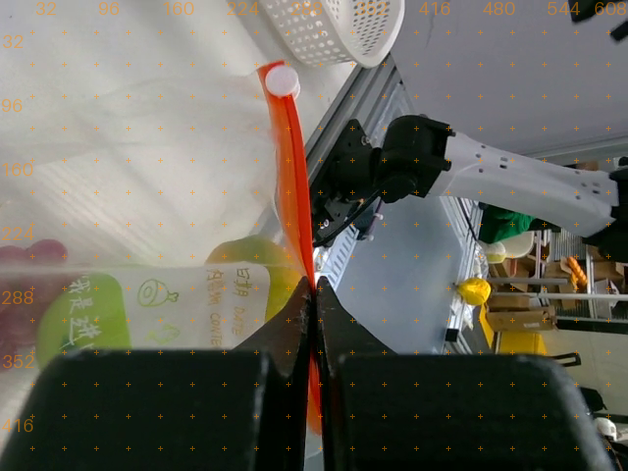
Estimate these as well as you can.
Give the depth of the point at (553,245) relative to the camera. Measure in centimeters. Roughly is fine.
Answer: 406
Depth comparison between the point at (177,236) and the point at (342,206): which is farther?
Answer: point at (342,206)
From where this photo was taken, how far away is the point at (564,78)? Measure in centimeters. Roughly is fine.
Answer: 61
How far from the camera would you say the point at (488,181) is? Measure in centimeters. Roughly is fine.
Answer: 41
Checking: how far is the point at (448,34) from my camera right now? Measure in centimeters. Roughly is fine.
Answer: 63
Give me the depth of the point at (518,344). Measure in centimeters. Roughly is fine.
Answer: 410
